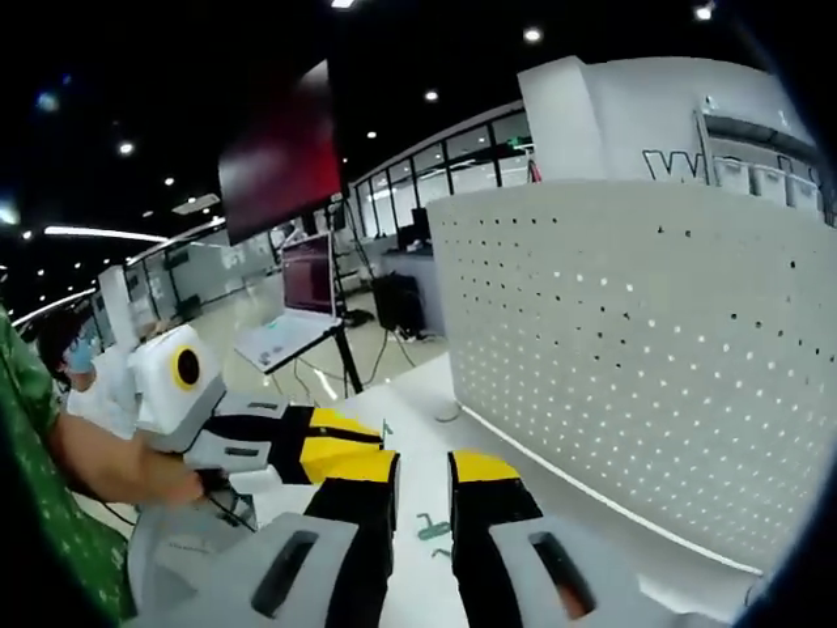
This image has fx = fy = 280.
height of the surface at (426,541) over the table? 0.0 centimeters
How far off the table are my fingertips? 25.2 centimeters
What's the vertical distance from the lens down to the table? 35.3 centimeters
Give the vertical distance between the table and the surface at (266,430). 24.6 centimeters
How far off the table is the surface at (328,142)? 55.1 centimeters
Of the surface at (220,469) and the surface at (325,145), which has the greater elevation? The surface at (325,145)
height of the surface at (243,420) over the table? 25.4 centimeters
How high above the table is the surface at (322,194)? 44.5 centimeters
